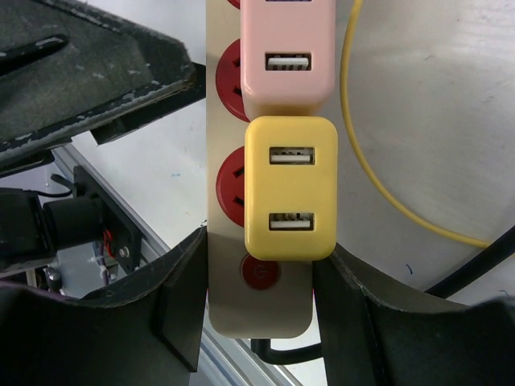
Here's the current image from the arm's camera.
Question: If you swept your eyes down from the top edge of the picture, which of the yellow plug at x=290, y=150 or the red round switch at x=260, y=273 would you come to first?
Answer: the yellow plug

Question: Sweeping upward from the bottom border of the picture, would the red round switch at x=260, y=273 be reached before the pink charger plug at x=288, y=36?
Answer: yes

